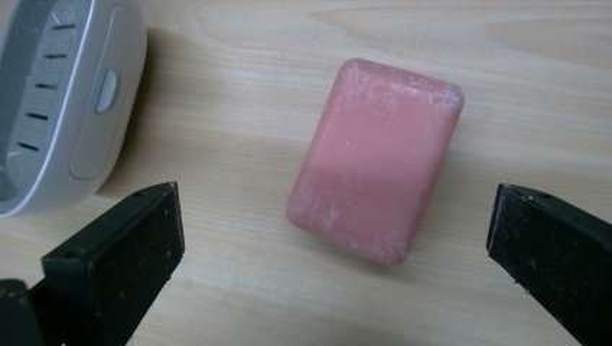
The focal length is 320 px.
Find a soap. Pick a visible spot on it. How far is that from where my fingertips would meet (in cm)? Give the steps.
Where the fingertips would meet: pixel (330, 191), depth ≈ 11.2 cm
Soap: pixel (376, 157), depth ≈ 12.2 cm
Ahead = object depth - fingertip depth = 12.2 - 11.2 = 1.0 cm
Right of the fingertips ≈ 1.9 cm
Down from the fingertips ≈ -1.2 cm
Distance = √(ahead² + right² + down²) = √(1.0² + 1.9² + (-1.2)²) = 2.5 cm
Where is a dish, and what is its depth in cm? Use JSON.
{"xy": [58, 101], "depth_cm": 12.9}
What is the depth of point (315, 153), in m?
0.128
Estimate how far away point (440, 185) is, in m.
0.144
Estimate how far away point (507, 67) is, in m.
0.142
